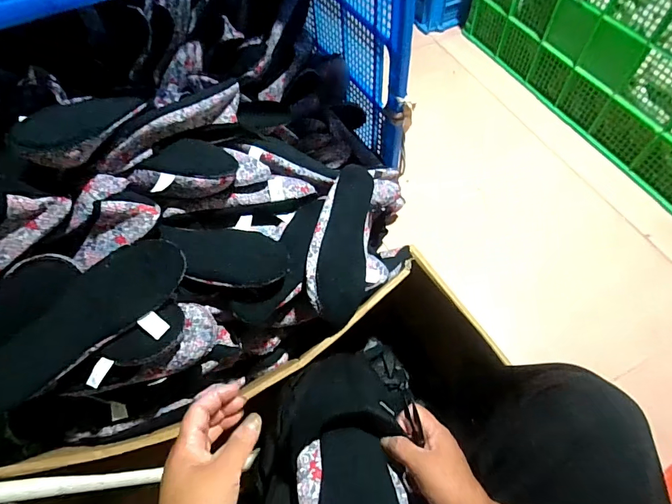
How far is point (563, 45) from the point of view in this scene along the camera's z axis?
1189mm

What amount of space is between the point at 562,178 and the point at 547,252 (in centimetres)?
29.0

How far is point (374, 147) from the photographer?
40.76 inches

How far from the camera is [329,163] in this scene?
100.0cm

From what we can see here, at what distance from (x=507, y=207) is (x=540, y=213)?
0.135 meters

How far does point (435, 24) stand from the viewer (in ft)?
5.042

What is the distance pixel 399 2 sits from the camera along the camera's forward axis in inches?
27.19

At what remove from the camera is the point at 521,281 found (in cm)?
157.2

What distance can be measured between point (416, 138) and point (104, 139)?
138.4cm

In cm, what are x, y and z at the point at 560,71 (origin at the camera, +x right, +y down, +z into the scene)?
(72.1, -58.0, 124.0)

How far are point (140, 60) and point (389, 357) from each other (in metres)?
0.814

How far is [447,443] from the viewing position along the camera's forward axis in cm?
41.5

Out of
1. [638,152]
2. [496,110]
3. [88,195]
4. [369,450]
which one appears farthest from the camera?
[496,110]

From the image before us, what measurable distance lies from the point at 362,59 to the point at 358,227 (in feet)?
1.673

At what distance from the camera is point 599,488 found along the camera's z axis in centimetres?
40.4

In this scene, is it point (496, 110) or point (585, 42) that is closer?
point (585, 42)

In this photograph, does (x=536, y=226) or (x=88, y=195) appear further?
(x=536, y=226)

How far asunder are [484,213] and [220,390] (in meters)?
1.458

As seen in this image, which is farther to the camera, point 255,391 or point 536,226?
point 536,226

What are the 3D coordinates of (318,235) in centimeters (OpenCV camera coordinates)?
(-2.7, -2.6, 60.9)

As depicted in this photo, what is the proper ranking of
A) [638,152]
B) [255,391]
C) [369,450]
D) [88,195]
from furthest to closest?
[638,152]
[255,391]
[88,195]
[369,450]

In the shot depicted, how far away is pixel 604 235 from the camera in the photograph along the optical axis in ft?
3.943

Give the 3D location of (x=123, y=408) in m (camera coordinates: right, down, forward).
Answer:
(-0.299, 0.220, 0.564)
